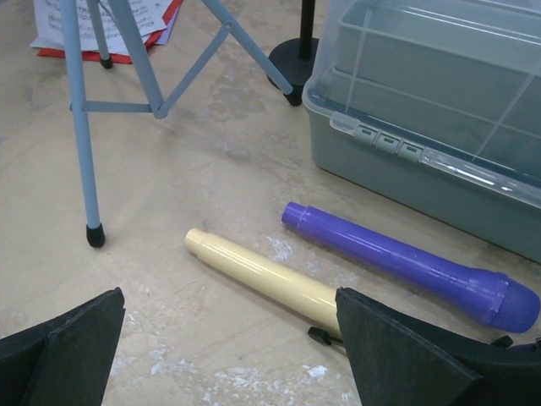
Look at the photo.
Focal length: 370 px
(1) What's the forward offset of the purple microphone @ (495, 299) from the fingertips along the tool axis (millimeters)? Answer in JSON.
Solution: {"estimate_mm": 85}
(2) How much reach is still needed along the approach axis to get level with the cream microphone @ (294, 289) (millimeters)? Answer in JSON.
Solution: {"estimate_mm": 114}
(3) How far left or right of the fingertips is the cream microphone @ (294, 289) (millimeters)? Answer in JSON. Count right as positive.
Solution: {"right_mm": 59}
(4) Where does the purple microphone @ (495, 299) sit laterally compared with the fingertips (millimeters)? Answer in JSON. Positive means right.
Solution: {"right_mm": 221}
